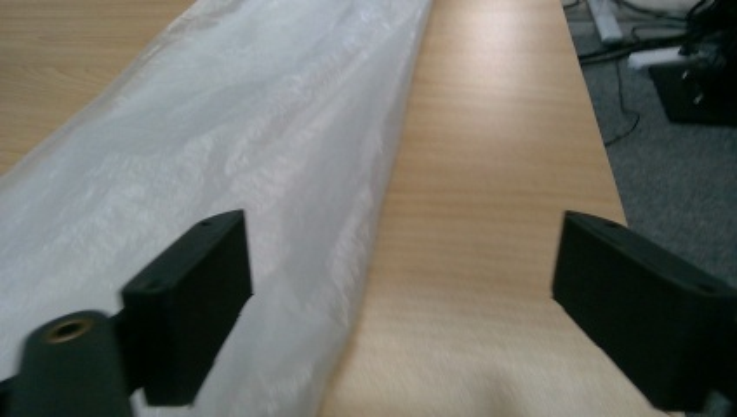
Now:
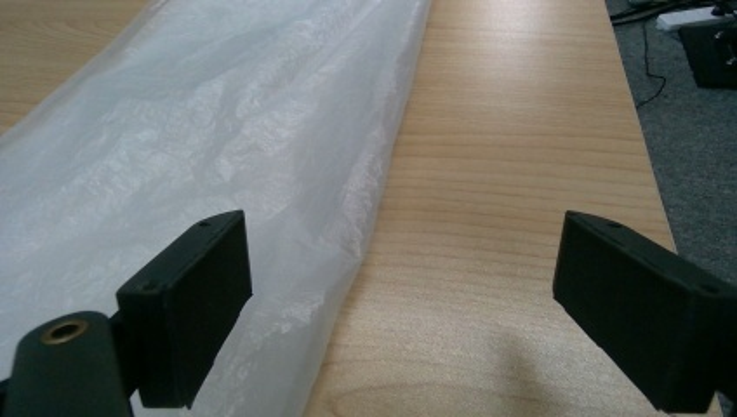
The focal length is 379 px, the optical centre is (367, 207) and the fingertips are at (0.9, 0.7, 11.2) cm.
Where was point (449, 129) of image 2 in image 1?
[434, 187]
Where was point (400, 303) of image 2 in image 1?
[387, 372]
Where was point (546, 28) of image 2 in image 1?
[523, 84]
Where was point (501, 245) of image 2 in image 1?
[486, 309]
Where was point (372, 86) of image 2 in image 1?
[360, 145]
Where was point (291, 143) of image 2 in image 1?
[279, 201]
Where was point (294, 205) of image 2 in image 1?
[282, 268]
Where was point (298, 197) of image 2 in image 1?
[286, 259]
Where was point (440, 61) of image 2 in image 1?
[426, 117]
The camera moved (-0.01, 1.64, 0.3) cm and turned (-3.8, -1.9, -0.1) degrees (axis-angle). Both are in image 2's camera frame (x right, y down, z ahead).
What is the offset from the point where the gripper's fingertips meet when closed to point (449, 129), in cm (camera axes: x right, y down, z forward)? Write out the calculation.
Match in image 1: (434, 187)
Lens distortion: small
With the camera's turn undone = (434, 187) rotated by (3.8, 1.9, 0.1) degrees = (448, 162)
Shift in y = 162 - 129 = 33 px
Pixels from centre = 162 - 207 = -45 px
Depth = (focal length * move down - pixels from centre * move ahead) / shift = (379 * 1.64 - (-45) * 0.3) / 33 = (621.56 - (-13.5)) / 33 = 635.06 / 33 = 19.2 cm
Right of the camera = (x - centre x) * depth / focal length = (449 - 367) * 19.2 / 379 = 4.2 cm
Down from the camera = (y - centre y) * depth / focal length = (129 - 207) * 19.2 / 379 = -4.0 cm
Offset = (right, down, depth) - fingertips = (4.2, -4.0, 19.2) - (0.9, 0.7, 11.2) = (3.3, -4.7, 8.0) cm
If I closed now, would that point be between the fingertips? no
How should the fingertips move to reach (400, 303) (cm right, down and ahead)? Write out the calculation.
Match in image 1: (387, 372)
Lens distortion: small
With the camera's turn undone = (387, 372) rotated by (3.8, 1.9, 0.1) degrees = (399, 343)
Shift in y = 343 - 303 = 40 px
Pixels from centre = 343 - 207 = 136 px
Depth = (focal length * move down - pixels from centre * move ahead) / shift = (379 * 1.64 - 136 * 0.3) / 40 = (621.56 - 40.8) / 40 = 580.76 / 40 = 14.5 cm
Right of the camera = (x - centre x) * depth / focal length = (400 - 367) * 14.5 / 379 = 1.3 cm
Down from the camera = (y - centre y) * depth / focal length = (303 - 207) * 14.5 / 379 = 3.7 cm
Offset = (right, down, depth) - fingertips = (1.3, 3.7, 14.5) - (0.9, 0.7, 11.2) = (0.4, 3.0, 3.3) cm
If I closed now, would that point be between the fingertips? no
